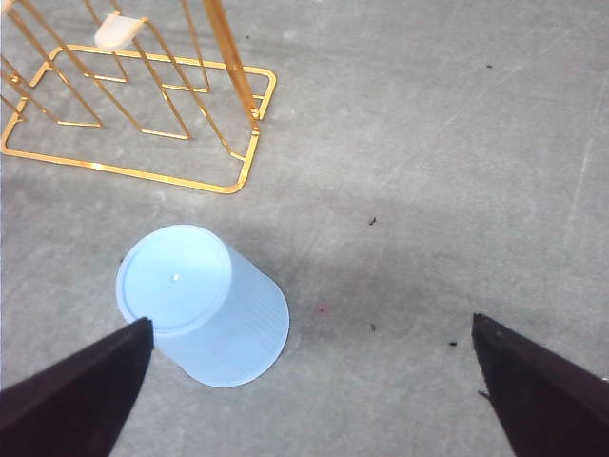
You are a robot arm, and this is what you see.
Question: In this picture, how far from the camera is pixel (391, 149)?
A. 16.8 cm
B. 35.2 cm
Answer: B

Question: Next: depth of pixel (278, 22) minus depth of pixel (523, 299).
A. 130.7 cm
B. 27.5 cm
C. 60.0 cm
D. 12.6 cm
Answer: D

Question: Give the depth of pixel (26, 289) relative to the camera.
A. 7.1 cm
B. 32.5 cm
C. 15.3 cm
D. 3.4 cm
Answer: B

